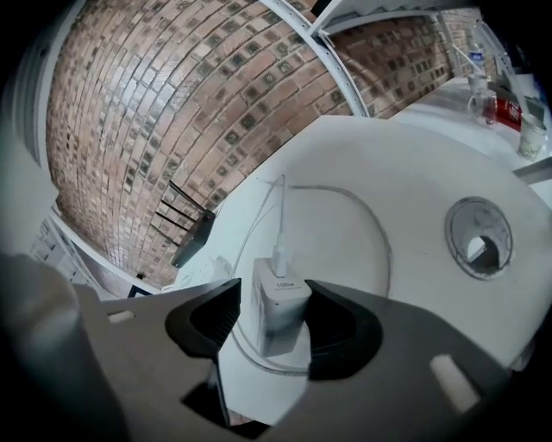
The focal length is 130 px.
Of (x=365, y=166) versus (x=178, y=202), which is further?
(x=178, y=202)

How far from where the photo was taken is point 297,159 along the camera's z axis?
0.944ft

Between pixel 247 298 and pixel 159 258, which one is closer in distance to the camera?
pixel 247 298

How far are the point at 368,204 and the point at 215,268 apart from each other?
246 millimetres

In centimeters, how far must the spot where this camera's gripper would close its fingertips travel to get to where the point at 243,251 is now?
12.0

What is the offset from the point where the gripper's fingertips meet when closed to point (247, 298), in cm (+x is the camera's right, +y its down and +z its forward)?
(-2.8, 4.8, 4.1)

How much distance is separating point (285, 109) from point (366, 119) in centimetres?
28.2

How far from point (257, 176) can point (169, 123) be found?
397mm

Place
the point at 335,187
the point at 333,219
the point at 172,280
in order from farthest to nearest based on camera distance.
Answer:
1. the point at 172,280
2. the point at 335,187
3. the point at 333,219

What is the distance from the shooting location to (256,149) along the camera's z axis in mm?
446

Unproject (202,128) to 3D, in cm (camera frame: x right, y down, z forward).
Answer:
(-25.9, -31.7, 37.2)

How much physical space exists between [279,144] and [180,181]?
0.445m

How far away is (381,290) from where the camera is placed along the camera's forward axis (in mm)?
69

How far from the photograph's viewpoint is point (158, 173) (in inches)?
17.48

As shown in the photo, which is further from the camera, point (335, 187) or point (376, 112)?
point (376, 112)

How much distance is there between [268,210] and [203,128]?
16.06 inches

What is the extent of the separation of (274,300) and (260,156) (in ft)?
1.613

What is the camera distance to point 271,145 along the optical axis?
1.444 feet

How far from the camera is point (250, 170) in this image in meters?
0.496

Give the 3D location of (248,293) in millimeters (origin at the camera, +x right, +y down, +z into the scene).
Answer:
(-34, 97, 151)

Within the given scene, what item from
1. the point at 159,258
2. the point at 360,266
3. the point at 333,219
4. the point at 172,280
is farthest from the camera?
the point at 172,280

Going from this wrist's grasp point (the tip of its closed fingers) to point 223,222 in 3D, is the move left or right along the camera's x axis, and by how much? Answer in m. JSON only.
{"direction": "left", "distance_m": 0.152}

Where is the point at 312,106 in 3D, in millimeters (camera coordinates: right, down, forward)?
(127, -380, 356)

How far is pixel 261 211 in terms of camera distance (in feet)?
0.837

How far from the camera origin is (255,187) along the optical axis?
36.3 centimetres

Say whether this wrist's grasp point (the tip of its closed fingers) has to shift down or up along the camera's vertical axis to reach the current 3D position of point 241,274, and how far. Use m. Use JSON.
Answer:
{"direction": "down", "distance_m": 0.031}

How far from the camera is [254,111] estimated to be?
0.360 meters
